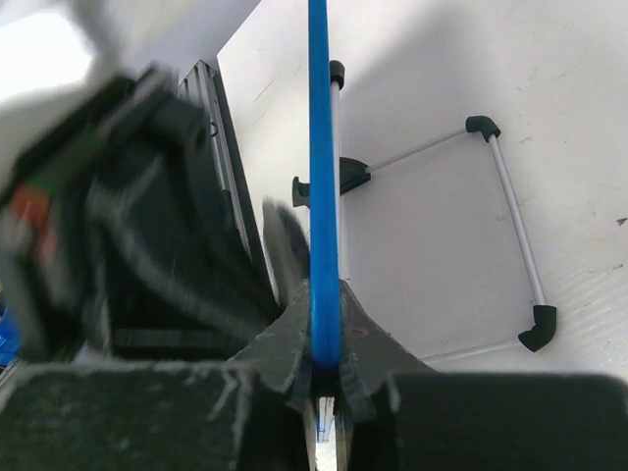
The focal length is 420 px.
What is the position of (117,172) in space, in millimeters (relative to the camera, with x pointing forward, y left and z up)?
(115, 52, 17)

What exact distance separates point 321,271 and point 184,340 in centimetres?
9.2

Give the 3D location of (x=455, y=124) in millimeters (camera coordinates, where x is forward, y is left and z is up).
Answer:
(295, -100, 78)

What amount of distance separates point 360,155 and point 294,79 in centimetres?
17.4

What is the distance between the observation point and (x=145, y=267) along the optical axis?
131 mm

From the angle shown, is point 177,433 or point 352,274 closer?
point 177,433

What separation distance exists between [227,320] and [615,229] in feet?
0.626

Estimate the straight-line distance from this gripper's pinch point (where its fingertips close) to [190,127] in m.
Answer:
0.070

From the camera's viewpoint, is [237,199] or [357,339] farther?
[237,199]

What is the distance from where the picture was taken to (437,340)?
24.6 centimetres

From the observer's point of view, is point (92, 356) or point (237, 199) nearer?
point (92, 356)

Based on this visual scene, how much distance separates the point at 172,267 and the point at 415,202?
201 mm

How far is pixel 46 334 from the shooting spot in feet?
0.450

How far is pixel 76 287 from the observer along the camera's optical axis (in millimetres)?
125

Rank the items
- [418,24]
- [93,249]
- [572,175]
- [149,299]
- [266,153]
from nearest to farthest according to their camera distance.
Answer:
[93,249] < [149,299] < [572,175] < [418,24] < [266,153]

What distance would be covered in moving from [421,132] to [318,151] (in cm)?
23.0

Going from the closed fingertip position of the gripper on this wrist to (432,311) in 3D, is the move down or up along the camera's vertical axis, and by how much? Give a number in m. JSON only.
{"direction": "down", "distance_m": 0.027}

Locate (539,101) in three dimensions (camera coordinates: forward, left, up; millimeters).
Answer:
(257, -140, 83)

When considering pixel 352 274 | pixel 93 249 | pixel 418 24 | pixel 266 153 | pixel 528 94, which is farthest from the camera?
pixel 266 153

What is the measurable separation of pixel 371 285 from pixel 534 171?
126 mm

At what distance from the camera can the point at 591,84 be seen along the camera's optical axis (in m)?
0.238

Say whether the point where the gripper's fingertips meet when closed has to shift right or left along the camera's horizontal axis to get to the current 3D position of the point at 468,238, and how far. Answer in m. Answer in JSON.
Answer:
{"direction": "right", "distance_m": 0.090}

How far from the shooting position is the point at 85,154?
4.30 inches

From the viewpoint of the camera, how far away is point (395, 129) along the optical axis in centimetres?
33.4

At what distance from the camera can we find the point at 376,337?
0.305 feet

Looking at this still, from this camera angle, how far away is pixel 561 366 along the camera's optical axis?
19.8cm

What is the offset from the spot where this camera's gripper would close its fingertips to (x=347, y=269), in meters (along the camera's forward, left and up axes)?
(0.166, -0.020, -0.006)
